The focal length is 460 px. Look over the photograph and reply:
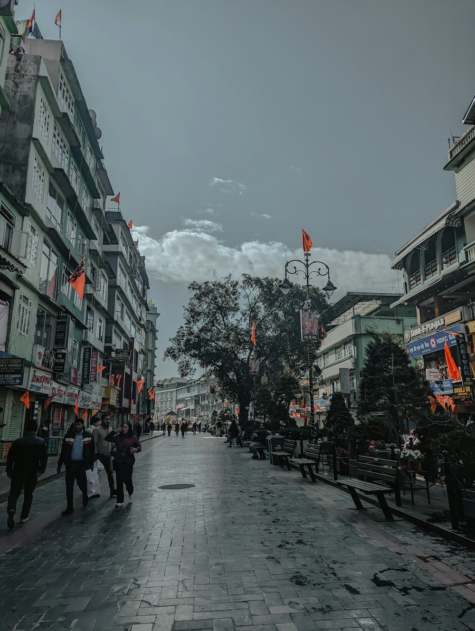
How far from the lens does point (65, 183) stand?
22125mm

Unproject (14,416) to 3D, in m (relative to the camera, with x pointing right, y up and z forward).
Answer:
(-8.29, -3.76, 17.30)

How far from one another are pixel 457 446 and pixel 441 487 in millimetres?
4948

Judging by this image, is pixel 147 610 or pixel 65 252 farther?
pixel 65 252

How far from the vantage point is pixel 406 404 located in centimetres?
2425

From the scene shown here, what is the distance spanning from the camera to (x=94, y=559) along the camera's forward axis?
5.98 m

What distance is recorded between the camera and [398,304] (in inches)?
1281

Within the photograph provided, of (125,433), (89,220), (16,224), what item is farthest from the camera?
(89,220)

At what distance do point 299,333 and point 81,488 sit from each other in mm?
32418

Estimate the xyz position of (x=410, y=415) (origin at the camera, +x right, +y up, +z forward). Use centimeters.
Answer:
(833, -483, 2233)

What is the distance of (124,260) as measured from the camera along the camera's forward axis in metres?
43.1

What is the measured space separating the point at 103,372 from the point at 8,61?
897 inches

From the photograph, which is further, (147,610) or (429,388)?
(429,388)

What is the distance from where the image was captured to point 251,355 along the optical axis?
40.3 meters

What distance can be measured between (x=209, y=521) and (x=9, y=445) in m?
9.99

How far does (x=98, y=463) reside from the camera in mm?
14125

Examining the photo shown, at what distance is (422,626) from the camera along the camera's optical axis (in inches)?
159

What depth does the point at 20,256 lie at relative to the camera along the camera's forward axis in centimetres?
1691

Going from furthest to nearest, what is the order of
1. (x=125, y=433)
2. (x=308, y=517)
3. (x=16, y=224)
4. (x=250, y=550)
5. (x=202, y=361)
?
(x=202, y=361), (x=16, y=224), (x=125, y=433), (x=308, y=517), (x=250, y=550)

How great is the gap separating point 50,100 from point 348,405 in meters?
28.8

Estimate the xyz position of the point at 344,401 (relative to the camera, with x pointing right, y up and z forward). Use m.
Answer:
(4.27, -3.42, 18.50)

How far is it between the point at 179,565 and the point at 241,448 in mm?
25916

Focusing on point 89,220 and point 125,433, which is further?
point 89,220
